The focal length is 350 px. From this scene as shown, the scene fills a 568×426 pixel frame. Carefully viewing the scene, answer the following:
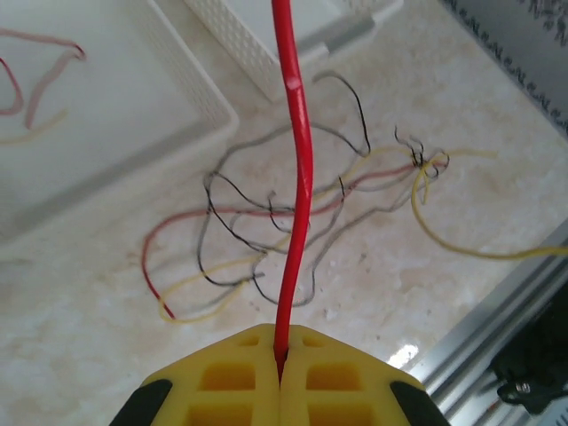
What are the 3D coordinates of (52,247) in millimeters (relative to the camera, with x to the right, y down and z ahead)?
(-225, 31, 345)

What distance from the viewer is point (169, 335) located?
0.357m

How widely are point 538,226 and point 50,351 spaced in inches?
23.74

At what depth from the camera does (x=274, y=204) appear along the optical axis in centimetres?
41.8

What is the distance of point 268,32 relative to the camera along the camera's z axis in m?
0.486

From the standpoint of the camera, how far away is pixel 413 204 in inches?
17.64

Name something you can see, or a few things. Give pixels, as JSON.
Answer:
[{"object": "red cable", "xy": [299, 151]}]

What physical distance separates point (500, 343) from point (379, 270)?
17.1 centimetres

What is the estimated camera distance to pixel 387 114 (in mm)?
483

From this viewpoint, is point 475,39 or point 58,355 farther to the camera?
point 475,39

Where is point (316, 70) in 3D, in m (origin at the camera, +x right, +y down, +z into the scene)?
(0.049, -0.188, 0.449)

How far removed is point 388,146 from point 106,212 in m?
0.353

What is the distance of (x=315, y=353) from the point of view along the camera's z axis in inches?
2.93

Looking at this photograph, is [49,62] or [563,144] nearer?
[49,62]

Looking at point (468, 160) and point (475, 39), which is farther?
point (475, 39)

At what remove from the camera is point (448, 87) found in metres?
0.516

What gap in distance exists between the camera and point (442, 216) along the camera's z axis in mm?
450

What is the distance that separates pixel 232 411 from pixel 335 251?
0.362 metres
